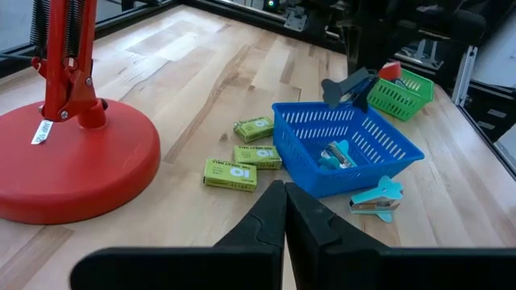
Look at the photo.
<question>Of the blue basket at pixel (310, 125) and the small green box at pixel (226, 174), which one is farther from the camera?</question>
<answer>The blue basket is the more distant one.</answer>
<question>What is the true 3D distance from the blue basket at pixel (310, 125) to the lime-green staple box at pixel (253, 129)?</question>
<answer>They're about 0.081 meters apart.</answer>
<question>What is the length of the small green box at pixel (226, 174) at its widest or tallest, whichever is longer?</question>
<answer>Around 0.060 meters long.</answer>
